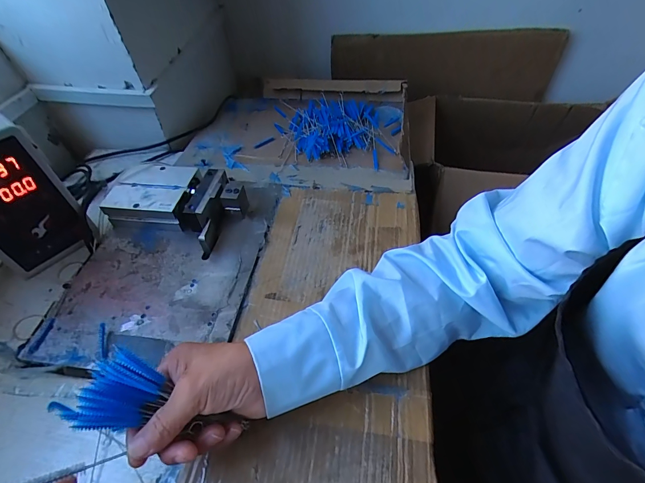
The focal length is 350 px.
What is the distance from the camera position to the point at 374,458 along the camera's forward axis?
307 millimetres

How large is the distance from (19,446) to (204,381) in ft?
0.762

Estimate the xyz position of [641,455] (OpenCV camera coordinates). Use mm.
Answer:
(228, 153, 246)

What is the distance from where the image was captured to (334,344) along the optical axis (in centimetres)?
30.0

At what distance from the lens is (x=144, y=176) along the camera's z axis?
1.676ft

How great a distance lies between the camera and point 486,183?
652 millimetres

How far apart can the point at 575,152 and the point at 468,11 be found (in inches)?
26.11

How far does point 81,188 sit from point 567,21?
1.066 metres

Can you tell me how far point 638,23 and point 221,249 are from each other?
41.03 inches

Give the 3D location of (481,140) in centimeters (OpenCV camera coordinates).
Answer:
(43.2, -27.5, 93.7)

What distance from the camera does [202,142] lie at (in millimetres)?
645

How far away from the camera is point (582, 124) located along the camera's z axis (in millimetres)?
877

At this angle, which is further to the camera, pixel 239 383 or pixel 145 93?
pixel 145 93

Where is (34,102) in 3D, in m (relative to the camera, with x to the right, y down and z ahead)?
(-0.497, -0.241, 0.596)

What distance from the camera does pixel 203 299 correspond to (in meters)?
0.414

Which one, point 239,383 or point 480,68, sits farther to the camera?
point 480,68

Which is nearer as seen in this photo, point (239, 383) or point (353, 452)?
point (239, 383)

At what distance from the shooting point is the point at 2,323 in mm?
420

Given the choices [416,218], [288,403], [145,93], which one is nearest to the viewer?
[288,403]

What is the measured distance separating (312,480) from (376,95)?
2.197 ft

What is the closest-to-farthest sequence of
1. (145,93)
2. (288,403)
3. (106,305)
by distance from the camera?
(288,403)
(106,305)
(145,93)

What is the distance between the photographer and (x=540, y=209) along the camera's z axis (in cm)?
28.1

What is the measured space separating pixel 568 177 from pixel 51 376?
0.532 meters
